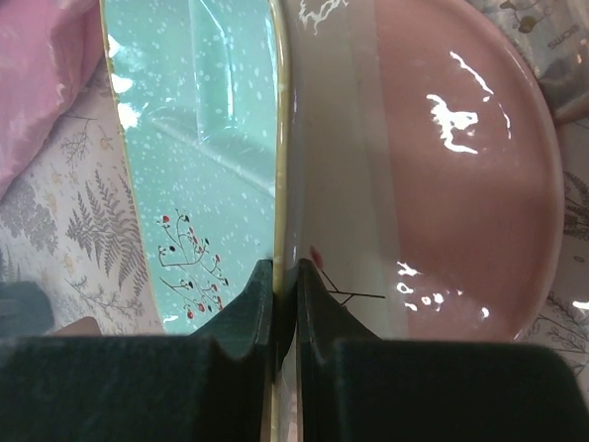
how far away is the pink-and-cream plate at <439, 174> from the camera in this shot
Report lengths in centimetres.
Roughly 16.6 centimetres.

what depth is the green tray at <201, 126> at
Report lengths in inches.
I'd say 6.7 inches.

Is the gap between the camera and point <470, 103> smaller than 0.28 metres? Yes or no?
Yes

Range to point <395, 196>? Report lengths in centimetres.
Depth: 17.8 centimetres.

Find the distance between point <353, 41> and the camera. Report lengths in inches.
6.8 inches from the camera.

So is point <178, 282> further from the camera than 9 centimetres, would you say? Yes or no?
Yes

